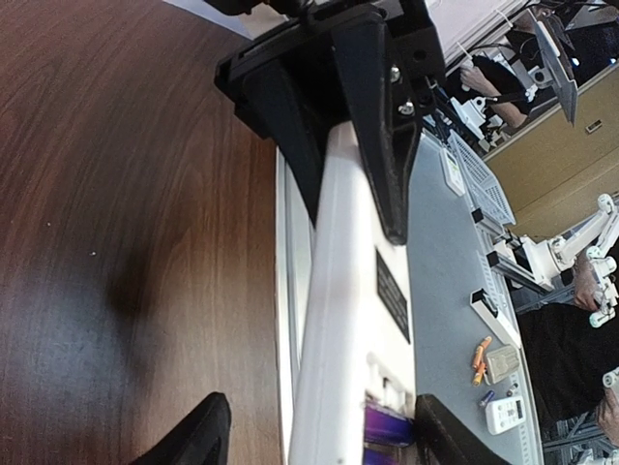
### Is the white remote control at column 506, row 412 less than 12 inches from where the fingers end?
No

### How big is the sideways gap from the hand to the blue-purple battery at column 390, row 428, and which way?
For the blue-purple battery at column 390, row 428: 0.7 inches to the right.

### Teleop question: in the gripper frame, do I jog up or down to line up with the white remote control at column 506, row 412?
In the gripper's own frame, pointing straight at the white remote control at column 506, row 412 requires the gripper to move down.

